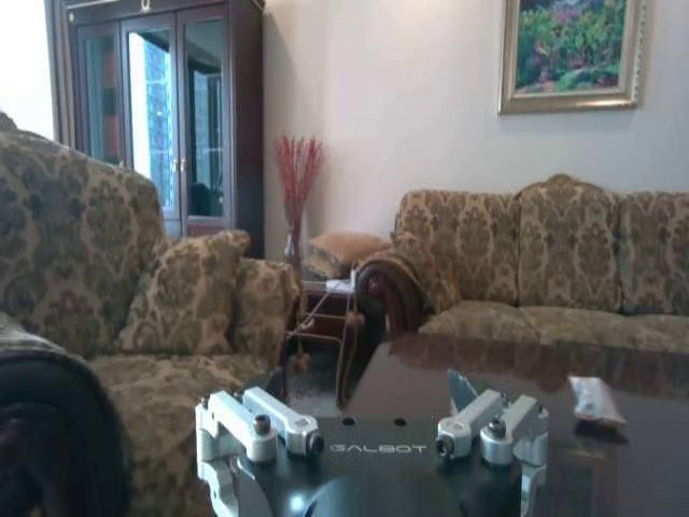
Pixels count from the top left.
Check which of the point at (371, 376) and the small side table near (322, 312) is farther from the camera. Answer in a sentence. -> The small side table near (322, 312) is the more distant one.
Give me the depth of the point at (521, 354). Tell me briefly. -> About 109 cm.
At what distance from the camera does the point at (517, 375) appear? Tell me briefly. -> 94 cm, roughly.
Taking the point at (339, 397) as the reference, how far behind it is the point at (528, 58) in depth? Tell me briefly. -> 40 cm farther.
